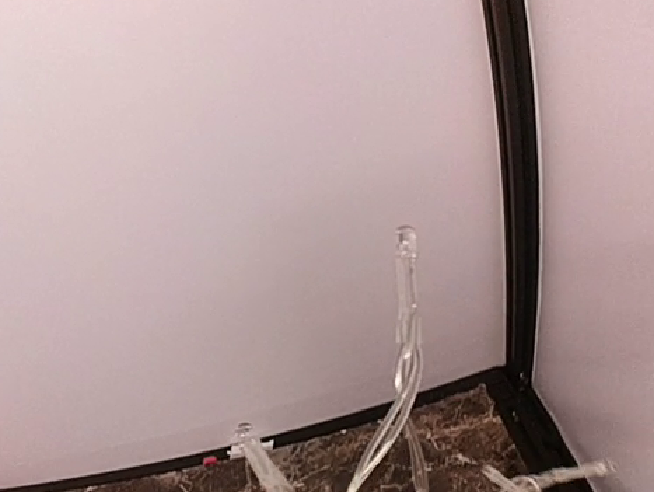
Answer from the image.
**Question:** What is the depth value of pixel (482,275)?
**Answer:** 54.0 centimeters

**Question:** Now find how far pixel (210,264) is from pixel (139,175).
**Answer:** 11.5 centimeters

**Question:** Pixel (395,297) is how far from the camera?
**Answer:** 53.4 centimeters

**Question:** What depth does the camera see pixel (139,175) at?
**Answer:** 42.1 centimeters

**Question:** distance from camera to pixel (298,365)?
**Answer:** 55.7 centimeters

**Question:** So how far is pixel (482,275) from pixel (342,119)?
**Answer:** 24.9 centimeters

